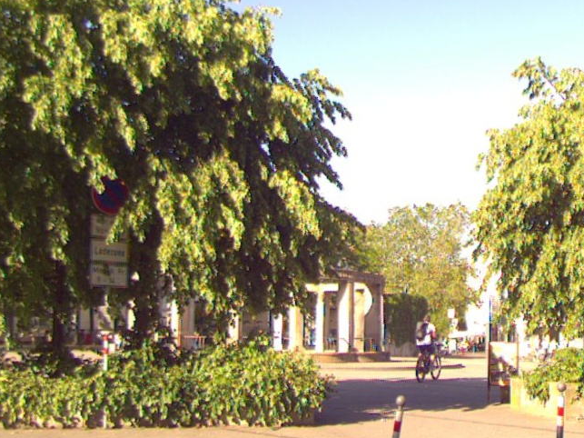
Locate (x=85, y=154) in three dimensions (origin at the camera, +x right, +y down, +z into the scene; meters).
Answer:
(-2.83, -0.83, 13.44)

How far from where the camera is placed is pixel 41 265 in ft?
47.7

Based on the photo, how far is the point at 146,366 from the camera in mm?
14099

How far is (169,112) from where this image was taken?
16.4 meters

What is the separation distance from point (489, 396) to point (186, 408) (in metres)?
7.11

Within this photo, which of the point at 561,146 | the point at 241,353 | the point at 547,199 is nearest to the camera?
the point at 241,353

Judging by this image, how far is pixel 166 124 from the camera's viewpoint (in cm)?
1430

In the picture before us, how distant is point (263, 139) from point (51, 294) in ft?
13.6

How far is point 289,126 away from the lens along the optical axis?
14.5 meters

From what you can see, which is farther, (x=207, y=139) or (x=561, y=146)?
(x=561, y=146)

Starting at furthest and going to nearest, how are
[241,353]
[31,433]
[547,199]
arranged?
[547,199] > [241,353] > [31,433]

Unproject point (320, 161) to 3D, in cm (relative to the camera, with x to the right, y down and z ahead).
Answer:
(52, -94, 1574)

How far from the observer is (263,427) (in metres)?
13.2

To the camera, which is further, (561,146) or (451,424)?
(561,146)

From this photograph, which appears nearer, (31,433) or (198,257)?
(31,433)

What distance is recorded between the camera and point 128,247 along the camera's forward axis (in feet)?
54.2

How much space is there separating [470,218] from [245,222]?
5.19 metres

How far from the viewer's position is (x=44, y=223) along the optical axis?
13449mm

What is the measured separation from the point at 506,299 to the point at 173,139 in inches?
278

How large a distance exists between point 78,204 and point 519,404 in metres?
8.75

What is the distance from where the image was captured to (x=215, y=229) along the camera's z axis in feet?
47.8

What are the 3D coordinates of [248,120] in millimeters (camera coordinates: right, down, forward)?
(-637, -1475, 14793)

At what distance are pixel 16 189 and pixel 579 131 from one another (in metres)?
8.89
